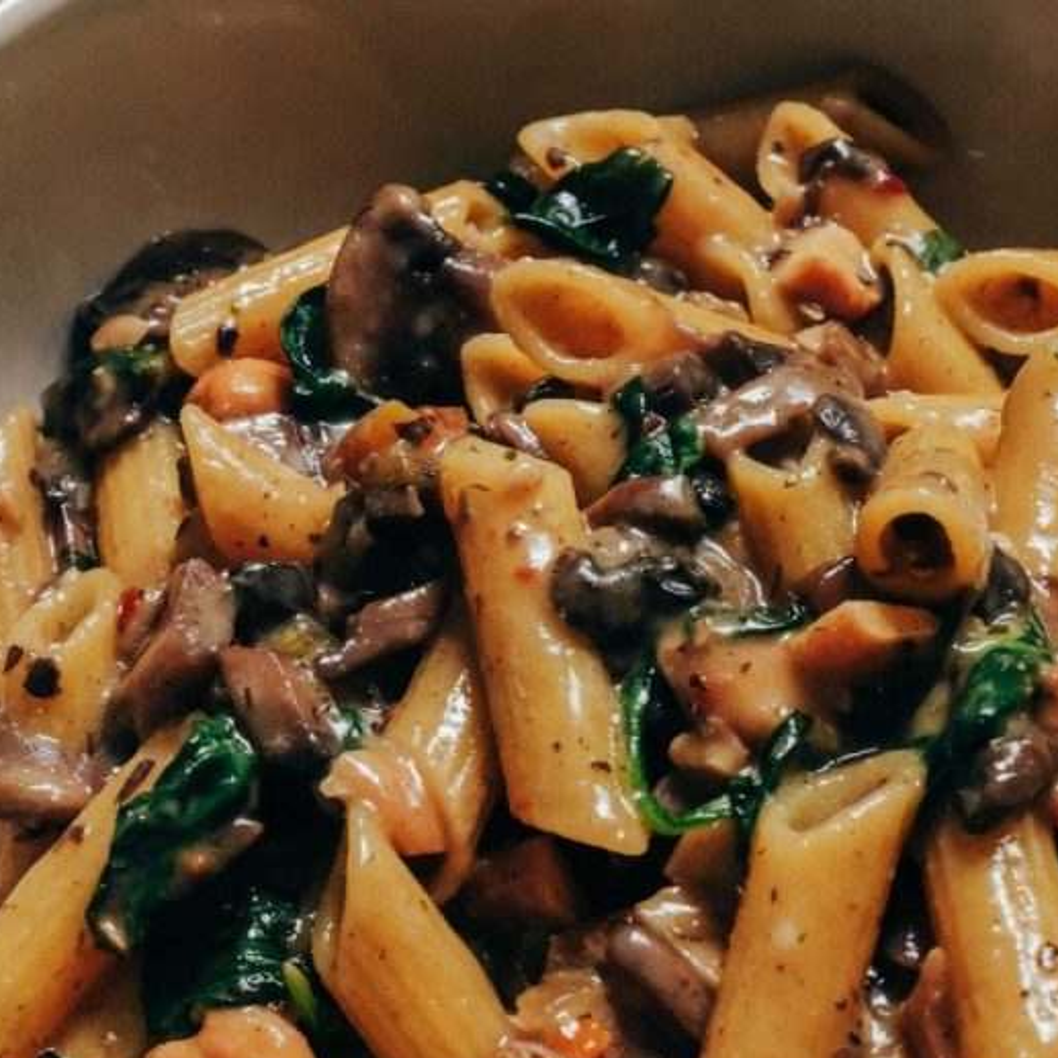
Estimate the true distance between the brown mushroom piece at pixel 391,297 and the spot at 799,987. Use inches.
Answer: About 3.3 in, straight-line.
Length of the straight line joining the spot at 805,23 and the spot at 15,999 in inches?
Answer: approx 5.2 in
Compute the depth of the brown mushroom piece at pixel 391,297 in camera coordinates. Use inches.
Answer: The camera is 12.2 in from the brown mushroom piece at pixel 391,297.
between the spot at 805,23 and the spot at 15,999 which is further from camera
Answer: The spot at 805,23 is the farther one.
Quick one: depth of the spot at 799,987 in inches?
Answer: Its depth is about 10.1 in.
